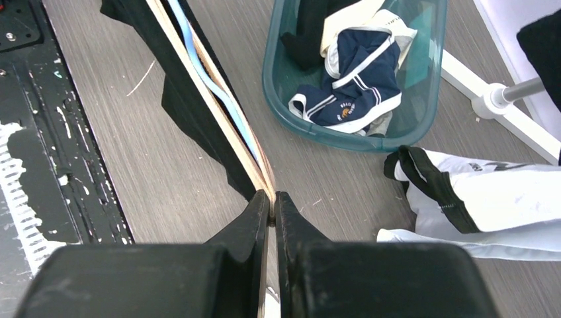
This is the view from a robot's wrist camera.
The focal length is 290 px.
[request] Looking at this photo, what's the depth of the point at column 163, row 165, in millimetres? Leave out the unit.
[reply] 422
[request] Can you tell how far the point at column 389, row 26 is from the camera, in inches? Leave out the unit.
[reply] 17.7
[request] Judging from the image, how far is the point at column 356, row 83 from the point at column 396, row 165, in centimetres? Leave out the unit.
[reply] 13.6
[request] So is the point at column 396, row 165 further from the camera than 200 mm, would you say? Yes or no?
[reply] Yes
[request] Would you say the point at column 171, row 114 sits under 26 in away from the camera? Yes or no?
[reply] Yes
